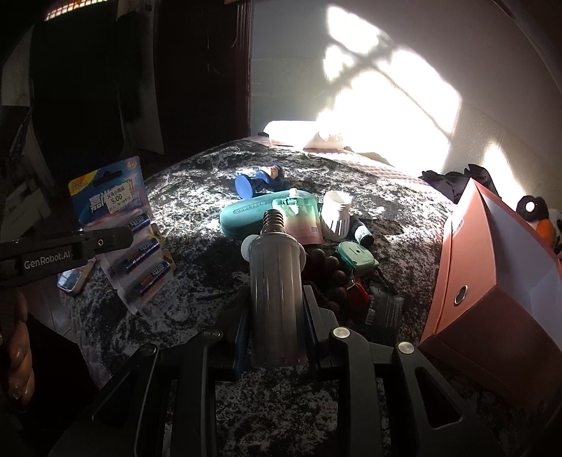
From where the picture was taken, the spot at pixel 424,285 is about twenty-six centimetres away.
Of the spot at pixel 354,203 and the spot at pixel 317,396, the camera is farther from the spot at pixel 354,203.
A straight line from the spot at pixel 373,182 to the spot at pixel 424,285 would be twenty-nine centimetres long.
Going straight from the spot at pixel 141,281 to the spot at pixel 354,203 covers thirty-eight centimetres.
